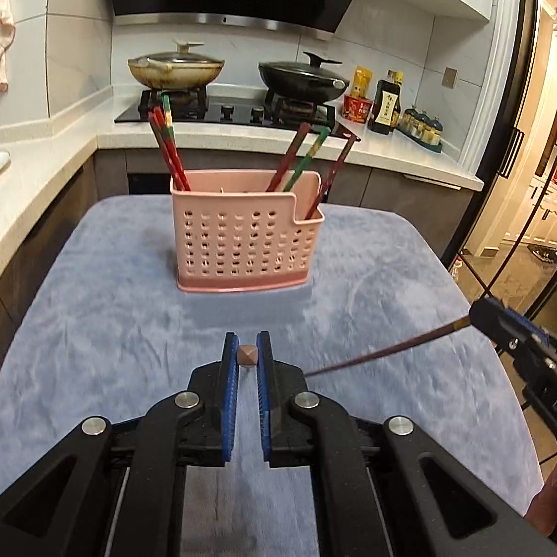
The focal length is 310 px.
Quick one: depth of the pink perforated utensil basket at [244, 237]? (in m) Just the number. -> 0.355
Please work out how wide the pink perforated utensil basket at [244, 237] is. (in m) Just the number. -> 0.180
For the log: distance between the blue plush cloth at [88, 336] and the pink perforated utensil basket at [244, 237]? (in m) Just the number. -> 0.224
